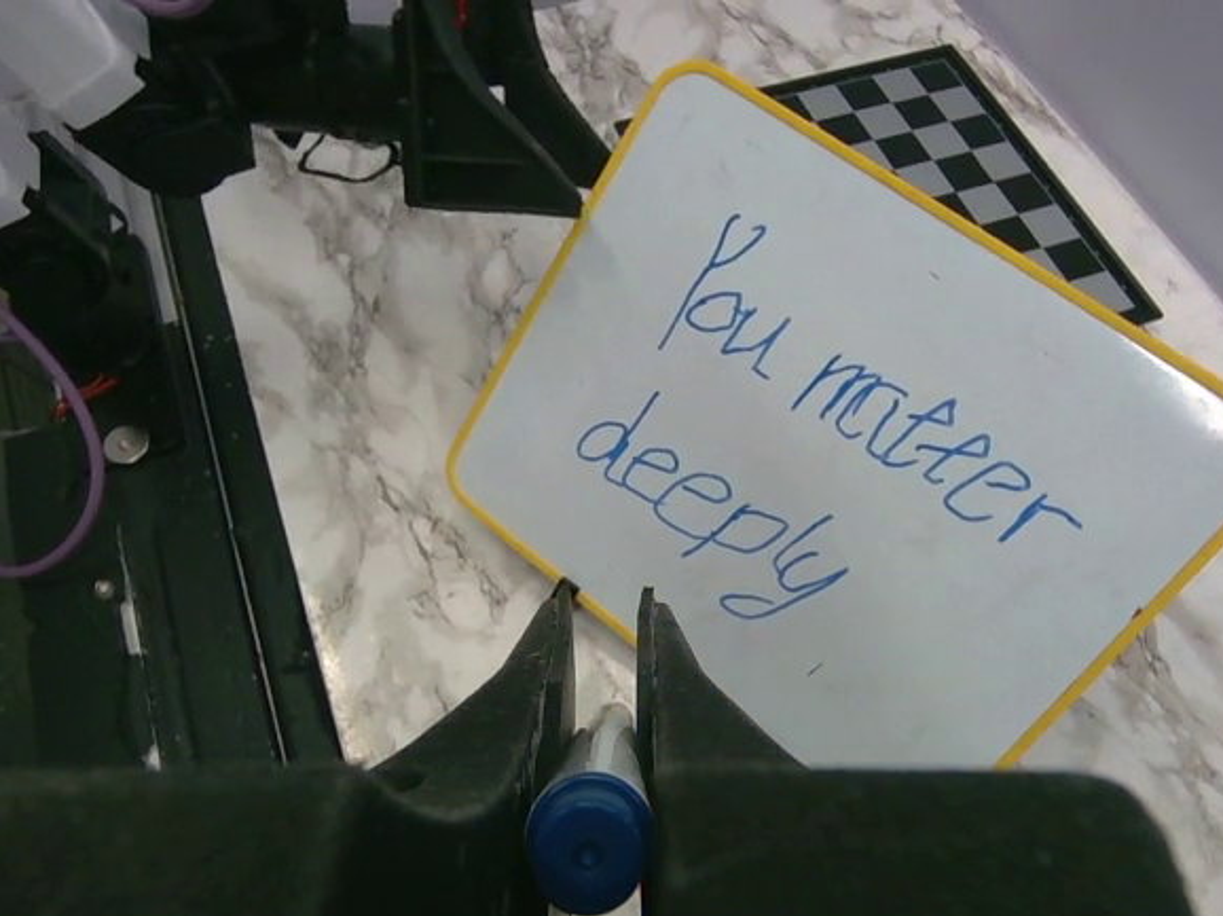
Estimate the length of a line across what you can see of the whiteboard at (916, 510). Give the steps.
Actual span ≈ 34.6 cm
Edge pixels: (547, 279), (1126, 642)
Apparent span = sqrt((1126 - 547)^2 + (642 - 279)^2) = 683 px
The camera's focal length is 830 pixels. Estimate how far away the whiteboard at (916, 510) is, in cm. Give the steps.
Distance = focal length * actual span / apparent span = 830 * 34.6 / 683 = 42.0 cm
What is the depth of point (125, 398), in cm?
56.3
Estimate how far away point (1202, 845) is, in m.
0.470
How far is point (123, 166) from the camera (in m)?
0.436
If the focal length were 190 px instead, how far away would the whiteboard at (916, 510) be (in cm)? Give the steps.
Distance = focal length * actual span / apparent span = 190 * 34.6 / 683 = 9.6 cm
